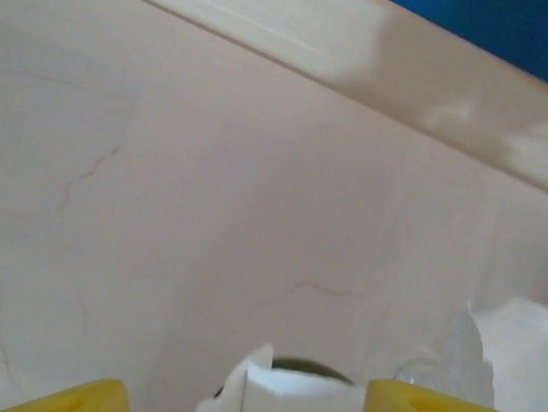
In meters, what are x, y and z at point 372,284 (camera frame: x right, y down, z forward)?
(0.097, 0.078, 0.506)

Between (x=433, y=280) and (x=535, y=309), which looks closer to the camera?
(x=535, y=309)

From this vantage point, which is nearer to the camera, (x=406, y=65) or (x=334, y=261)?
(x=334, y=261)

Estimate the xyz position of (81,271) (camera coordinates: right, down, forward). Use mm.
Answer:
(-150, 51, 379)

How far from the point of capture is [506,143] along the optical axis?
0.71 meters

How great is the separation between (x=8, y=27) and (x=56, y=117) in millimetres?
116

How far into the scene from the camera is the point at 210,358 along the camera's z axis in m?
0.39

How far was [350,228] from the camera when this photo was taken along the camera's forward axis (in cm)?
53.5

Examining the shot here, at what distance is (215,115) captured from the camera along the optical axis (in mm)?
534

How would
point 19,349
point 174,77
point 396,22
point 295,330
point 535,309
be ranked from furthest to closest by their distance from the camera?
point 396,22 > point 174,77 > point 295,330 > point 19,349 > point 535,309

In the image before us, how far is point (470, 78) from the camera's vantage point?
638 mm

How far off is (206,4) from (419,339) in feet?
1.44

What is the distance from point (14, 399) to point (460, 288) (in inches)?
17.68

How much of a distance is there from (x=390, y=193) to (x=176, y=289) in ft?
0.96

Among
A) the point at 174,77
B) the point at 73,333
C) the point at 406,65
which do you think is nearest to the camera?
the point at 73,333

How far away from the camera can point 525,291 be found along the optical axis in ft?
2.00

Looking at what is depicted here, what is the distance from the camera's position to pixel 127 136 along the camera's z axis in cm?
46.7

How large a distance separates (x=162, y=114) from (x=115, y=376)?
26.3cm

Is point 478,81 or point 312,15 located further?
point 478,81

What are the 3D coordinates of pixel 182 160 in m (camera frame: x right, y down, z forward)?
(-0.089, -0.044, 0.482)

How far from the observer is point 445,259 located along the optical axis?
0.57 metres

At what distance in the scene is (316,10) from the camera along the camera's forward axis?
1.924 ft

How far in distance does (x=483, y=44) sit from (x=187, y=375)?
496mm
